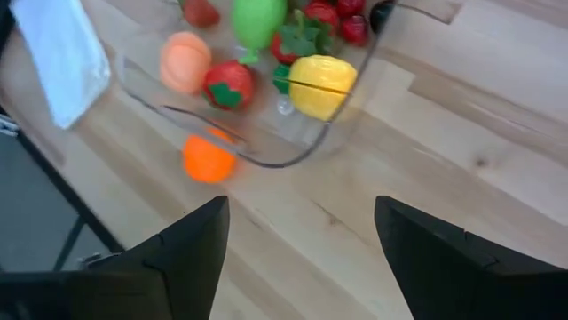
How far forward, along the gripper's axis, is the strawberry at (x=353, y=25) from the tips of the jaws? (in cm) Just the number. -> 15
Teleop check — nudging the hand 8 centimetres forward, would it still be short of the yellow fruit at (x=320, y=71)? Yes or no? -> yes
In the wrist image, what vertical offset does the yellow fruit at (x=320, y=71) have from the end effector's pointing axis? (in cm) Just the number. Use signs: + is up. -> 4
I'm the arm. In my wrist camera, how far is the strawberry at (x=353, y=25) above or below where I'm pointing? (in cm) Just the number. Positive means up. -> 8
can u tell if the strawberry at (x=353, y=25) is left or right of gripper -> right
So is the yellow fruit at (x=320, y=71) left of the fingers, or right of them? -> right
